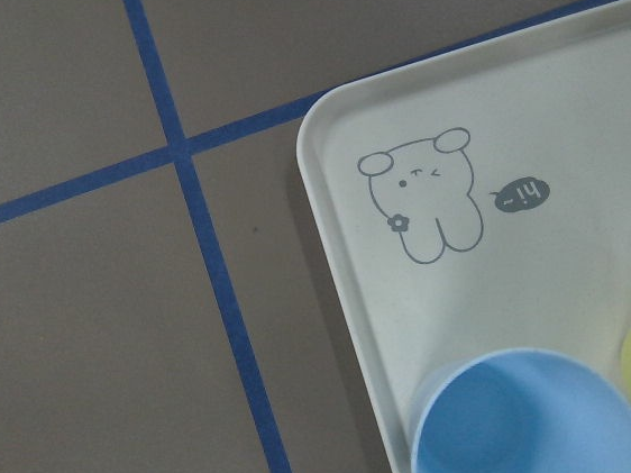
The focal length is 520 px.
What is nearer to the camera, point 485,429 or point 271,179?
point 485,429

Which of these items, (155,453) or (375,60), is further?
(375,60)

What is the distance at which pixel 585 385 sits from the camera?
19.8cm

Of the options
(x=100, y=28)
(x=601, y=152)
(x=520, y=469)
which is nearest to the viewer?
(x=520, y=469)

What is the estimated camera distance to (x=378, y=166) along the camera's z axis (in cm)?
27.1

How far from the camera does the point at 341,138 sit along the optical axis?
0.899ft

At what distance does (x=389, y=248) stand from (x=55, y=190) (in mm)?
179

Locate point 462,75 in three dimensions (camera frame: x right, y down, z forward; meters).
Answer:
(0.077, -0.085, 0.276)

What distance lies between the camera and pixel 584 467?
0.209 metres

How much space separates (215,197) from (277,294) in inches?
2.41

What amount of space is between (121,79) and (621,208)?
0.271m

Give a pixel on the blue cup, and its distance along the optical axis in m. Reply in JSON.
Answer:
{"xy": [533, 436], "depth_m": 0.236}

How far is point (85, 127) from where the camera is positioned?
0.928ft

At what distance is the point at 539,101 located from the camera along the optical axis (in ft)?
0.896

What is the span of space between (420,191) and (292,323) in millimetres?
93

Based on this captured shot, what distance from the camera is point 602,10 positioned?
0.892 feet

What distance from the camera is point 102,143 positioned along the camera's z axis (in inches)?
11.06

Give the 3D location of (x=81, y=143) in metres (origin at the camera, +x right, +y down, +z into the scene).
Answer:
(-0.127, -0.051, 0.281)
